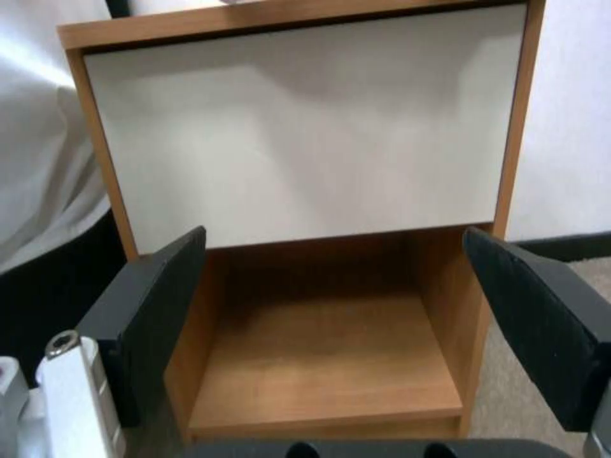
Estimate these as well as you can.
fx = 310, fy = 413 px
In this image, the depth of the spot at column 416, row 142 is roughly 277 mm.
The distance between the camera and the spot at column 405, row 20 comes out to 239 mm.
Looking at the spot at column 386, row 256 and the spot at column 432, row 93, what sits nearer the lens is the spot at column 432, row 93.
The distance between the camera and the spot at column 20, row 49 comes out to 289 mm.
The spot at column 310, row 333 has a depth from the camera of 532 mm.
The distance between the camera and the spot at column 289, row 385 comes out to 463 mm.
